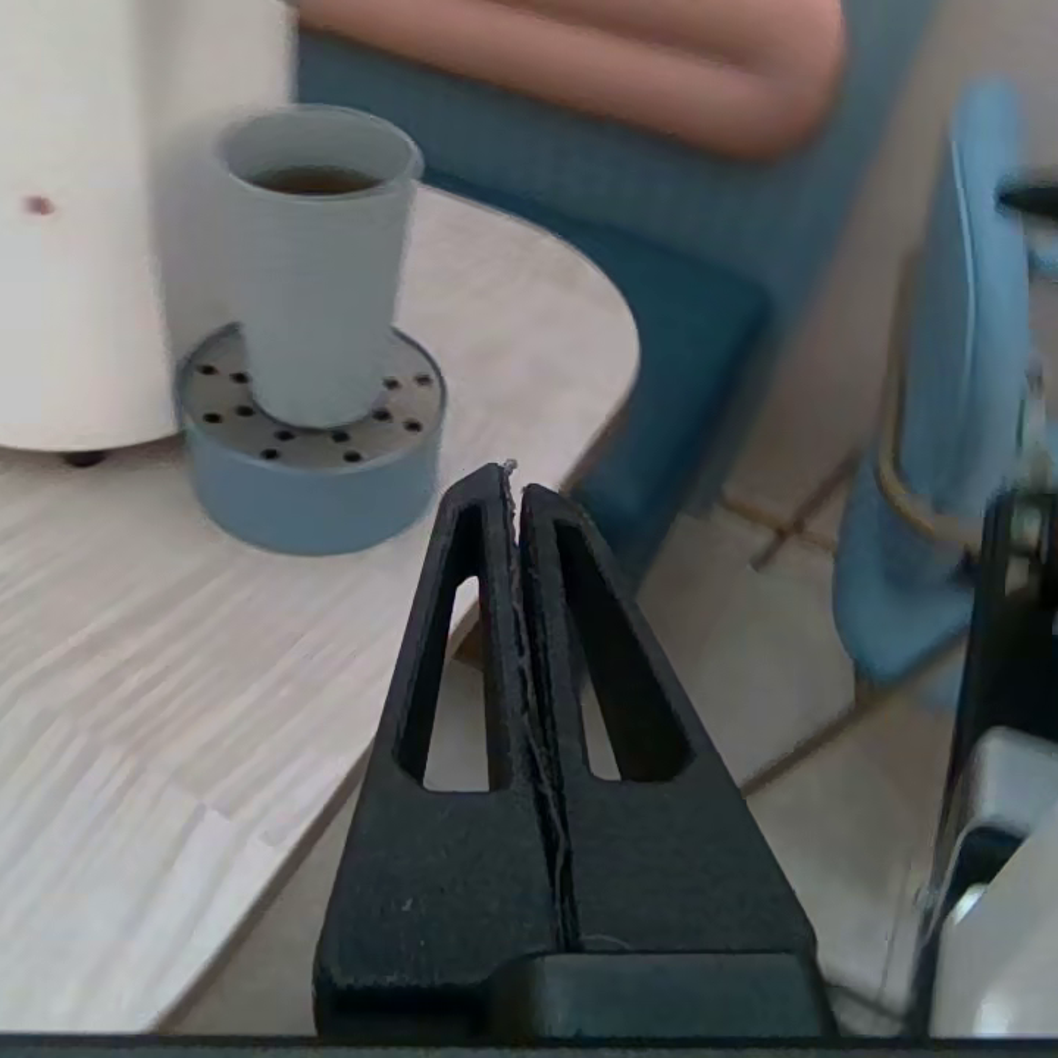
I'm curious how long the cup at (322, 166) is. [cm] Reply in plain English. A ruler laid along the cup at (322, 166) would read about 12.7 centimeters.
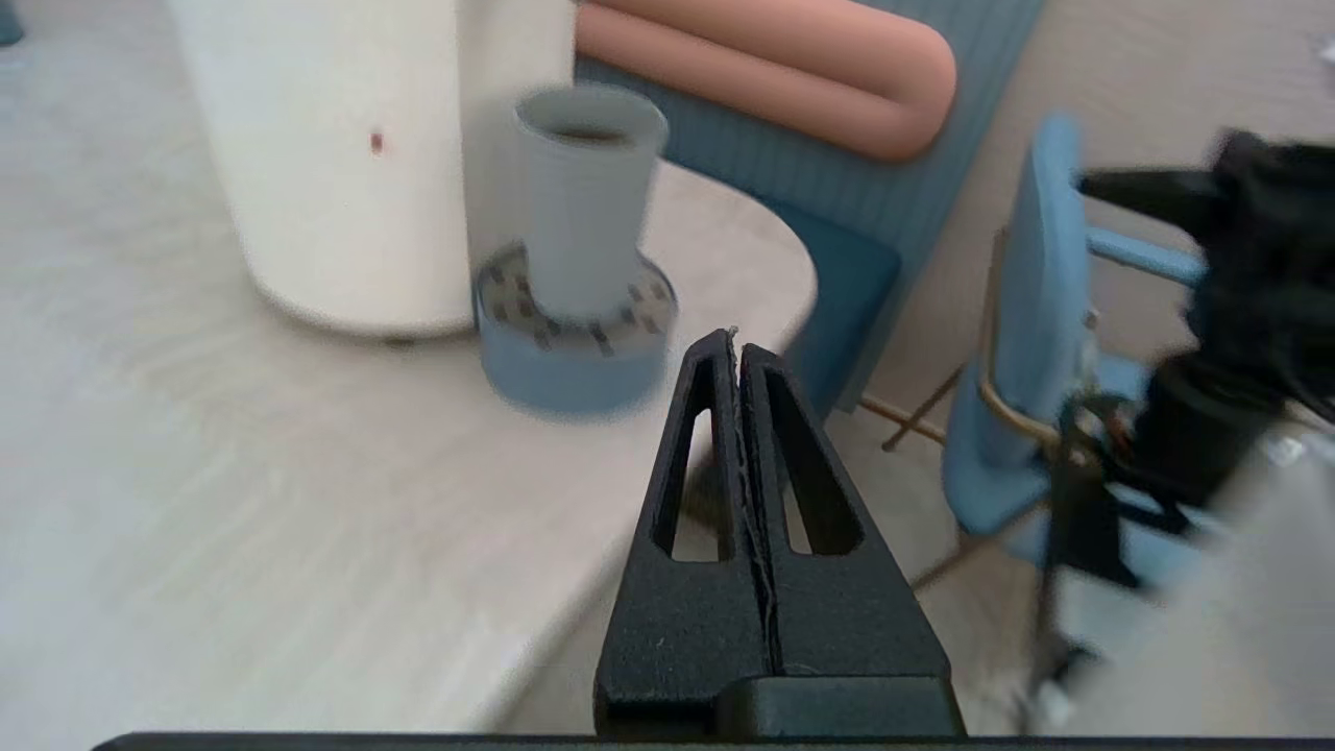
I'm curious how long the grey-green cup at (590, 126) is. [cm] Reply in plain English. A ruler laid along the grey-green cup at (590, 126) would read about 12.7 centimeters.
